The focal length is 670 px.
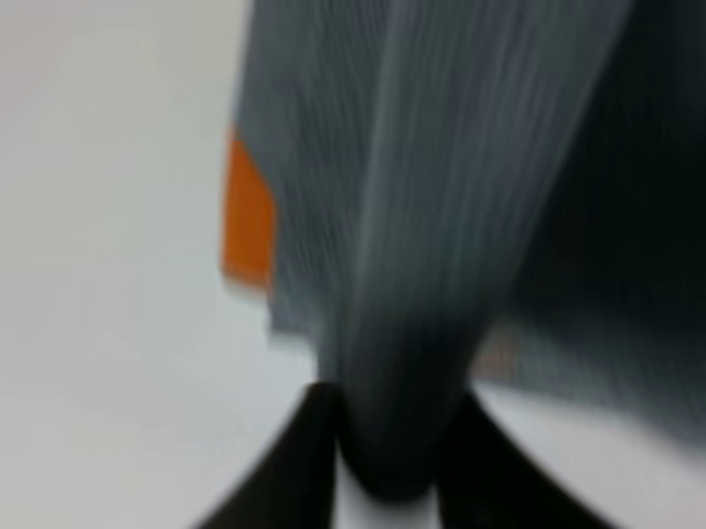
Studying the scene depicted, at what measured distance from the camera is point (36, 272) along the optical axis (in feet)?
0.750

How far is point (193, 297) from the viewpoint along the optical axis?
0.212 meters

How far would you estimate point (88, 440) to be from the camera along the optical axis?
239 millimetres

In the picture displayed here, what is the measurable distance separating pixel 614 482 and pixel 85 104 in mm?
192

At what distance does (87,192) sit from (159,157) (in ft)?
0.093

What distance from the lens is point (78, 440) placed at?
0.789ft

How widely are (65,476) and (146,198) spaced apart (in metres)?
0.111

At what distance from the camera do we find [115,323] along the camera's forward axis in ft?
0.728

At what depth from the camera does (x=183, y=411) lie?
22.3 centimetres

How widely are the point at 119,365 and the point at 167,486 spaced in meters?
0.046

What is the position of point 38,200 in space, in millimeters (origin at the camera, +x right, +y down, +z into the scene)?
(-103, -20, 222)

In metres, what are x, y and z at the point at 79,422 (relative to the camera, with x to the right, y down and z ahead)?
(-0.096, 0.057, 0.238)

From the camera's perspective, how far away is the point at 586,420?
7.32 inches

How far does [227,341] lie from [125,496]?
0.076m

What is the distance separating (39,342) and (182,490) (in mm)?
72

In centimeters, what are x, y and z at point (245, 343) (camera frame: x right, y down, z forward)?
(-3.3, 2.6, 21.2)

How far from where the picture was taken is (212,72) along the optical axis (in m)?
0.198

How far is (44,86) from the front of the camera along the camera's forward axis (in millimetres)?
214
